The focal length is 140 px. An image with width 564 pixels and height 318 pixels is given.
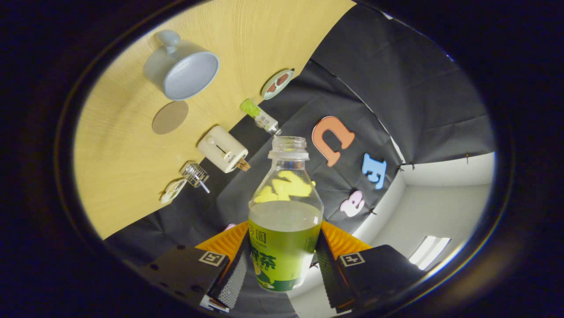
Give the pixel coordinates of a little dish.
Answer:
(277, 83)

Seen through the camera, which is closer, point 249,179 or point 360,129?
point 249,179

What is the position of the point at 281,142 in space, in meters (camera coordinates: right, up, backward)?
(-0.003, 0.016, -0.104)

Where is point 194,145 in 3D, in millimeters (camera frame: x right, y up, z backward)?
(-386, 80, -510)

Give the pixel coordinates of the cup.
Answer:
[183,68]

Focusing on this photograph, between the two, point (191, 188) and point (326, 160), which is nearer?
point (191, 188)

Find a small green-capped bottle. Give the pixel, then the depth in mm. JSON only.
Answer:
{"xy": [260, 117], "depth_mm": 558}

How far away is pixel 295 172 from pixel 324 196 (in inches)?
38.34

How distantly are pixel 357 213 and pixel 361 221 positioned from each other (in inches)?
5.64

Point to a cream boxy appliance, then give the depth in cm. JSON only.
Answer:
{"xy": [222, 152], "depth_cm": 48.6}

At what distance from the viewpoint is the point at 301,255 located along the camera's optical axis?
0.09m

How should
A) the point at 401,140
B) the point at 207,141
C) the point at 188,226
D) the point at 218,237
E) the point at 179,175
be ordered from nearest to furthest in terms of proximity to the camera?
1. the point at 218,237
2. the point at 207,141
3. the point at 179,175
4. the point at 188,226
5. the point at 401,140

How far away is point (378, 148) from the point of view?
43.22 inches

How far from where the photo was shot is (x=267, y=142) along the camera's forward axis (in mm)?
847

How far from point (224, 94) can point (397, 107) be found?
1.06 meters

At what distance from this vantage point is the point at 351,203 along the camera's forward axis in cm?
106.5

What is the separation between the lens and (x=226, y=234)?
96mm

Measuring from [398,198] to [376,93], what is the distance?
1475 mm

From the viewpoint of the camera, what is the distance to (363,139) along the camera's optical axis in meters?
1.04

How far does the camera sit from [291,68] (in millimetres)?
566

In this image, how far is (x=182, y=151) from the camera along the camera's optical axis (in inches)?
17.56

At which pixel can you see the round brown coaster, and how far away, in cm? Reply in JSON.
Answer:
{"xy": [170, 117], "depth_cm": 24.1}
